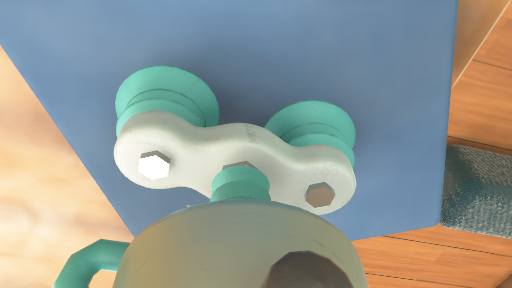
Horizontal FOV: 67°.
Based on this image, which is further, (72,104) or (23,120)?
(23,120)

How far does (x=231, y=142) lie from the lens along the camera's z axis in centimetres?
10.3

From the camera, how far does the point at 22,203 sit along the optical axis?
0.169 meters

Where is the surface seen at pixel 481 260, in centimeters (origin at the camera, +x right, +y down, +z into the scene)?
(92.4, 47.7, 159.3)

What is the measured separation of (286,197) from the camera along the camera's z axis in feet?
0.381

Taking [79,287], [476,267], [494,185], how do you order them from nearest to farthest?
[79,287] < [494,185] < [476,267]

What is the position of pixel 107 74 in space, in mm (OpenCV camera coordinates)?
(-44, -21, 116)

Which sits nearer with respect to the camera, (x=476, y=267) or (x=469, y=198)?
(x=469, y=198)

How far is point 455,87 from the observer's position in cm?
107.6

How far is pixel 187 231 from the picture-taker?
6.5 cm

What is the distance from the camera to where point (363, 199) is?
6.07 inches

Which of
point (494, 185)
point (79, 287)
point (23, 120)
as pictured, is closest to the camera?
point (79, 287)

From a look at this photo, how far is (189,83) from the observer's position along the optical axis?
0.383 ft

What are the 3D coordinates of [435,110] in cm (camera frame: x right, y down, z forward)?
(6.0, -1.1, 12.9)

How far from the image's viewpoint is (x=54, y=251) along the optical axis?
0.626 feet

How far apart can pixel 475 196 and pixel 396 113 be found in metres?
1.069

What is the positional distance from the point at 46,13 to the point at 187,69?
4.0cm

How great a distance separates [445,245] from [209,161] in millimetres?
1651

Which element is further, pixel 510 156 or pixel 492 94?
pixel 510 156

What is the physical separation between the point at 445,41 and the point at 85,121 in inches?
4.49

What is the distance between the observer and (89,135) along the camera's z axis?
0.130m

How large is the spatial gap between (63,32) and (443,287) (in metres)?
1.942

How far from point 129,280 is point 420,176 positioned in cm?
11.8
